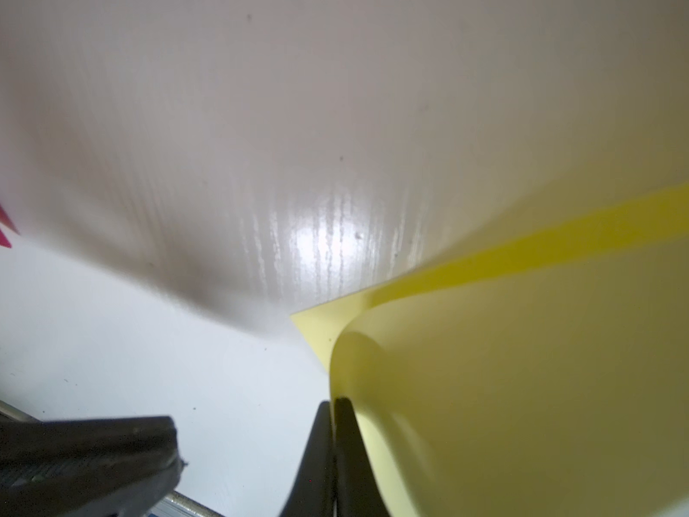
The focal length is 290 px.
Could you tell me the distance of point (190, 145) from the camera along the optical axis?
2.96 inches

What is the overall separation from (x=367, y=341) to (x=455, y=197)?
45 millimetres

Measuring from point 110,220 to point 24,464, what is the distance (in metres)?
0.072

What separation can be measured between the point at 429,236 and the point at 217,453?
0.586 ft

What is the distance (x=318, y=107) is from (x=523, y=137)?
4.2 cm

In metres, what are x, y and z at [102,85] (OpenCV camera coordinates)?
(-0.064, -0.043, 0.072)

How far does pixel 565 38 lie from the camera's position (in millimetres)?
50

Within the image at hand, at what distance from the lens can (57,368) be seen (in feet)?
0.594

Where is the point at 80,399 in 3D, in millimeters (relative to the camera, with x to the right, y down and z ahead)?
(-189, 94, 198)

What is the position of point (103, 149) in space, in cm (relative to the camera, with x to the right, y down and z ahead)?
(-7.2, -3.0, 8.3)

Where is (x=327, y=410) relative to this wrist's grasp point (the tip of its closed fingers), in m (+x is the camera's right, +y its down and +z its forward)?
(-0.001, -0.006, -0.007)

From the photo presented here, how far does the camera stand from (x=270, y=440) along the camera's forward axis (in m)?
0.144

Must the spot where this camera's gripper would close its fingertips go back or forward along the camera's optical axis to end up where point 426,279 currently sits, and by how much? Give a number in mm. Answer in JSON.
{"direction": "back", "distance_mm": 22}

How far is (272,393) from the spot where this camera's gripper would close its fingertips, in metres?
0.039

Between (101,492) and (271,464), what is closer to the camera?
(101,492)

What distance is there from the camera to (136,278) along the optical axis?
0.109 metres

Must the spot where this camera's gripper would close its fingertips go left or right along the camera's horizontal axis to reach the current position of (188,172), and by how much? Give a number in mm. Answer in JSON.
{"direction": "left", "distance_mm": 40}

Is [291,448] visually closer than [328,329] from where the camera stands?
No

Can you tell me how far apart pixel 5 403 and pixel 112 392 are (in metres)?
0.229

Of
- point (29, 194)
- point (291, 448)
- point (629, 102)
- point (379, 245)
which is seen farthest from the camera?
point (291, 448)

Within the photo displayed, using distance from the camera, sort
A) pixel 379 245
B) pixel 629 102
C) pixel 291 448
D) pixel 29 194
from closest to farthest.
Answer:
pixel 629 102
pixel 379 245
pixel 29 194
pixel 291 448

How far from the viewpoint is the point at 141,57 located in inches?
2.63

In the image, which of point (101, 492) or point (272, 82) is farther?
point (101, 492)

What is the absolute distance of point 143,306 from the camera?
117 millimetres

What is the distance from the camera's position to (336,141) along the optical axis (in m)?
0.066

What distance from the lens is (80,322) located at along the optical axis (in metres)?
0.139

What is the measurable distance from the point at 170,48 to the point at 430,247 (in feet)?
0.247
